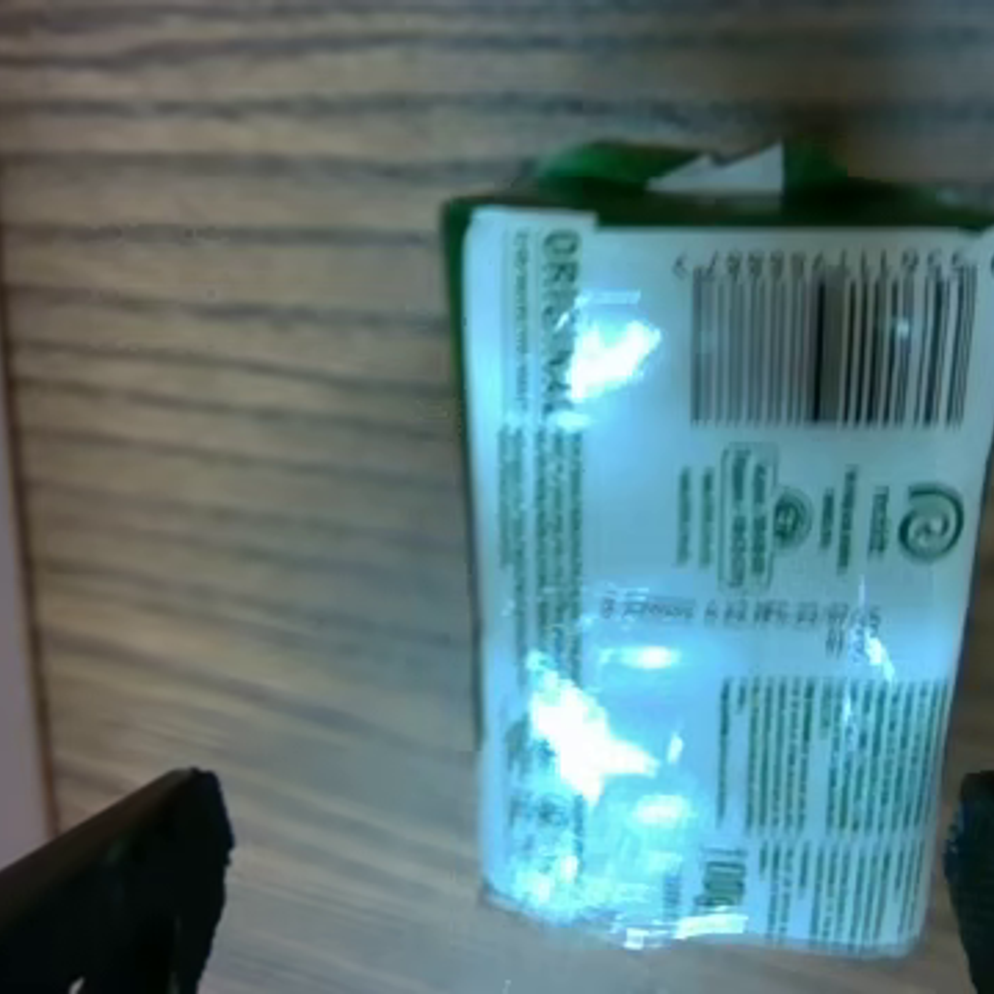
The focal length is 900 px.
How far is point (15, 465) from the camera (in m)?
0.14
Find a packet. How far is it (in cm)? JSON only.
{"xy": [738, 318], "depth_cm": 8.3}
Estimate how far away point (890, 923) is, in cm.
10.6
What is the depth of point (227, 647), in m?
0.15
